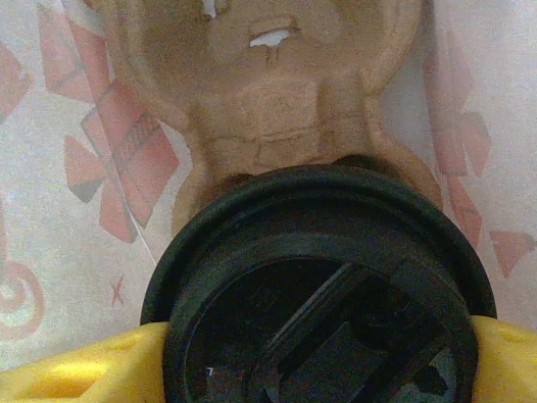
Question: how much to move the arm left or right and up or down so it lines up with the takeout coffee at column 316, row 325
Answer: left: 0 mm, up: 13 mm

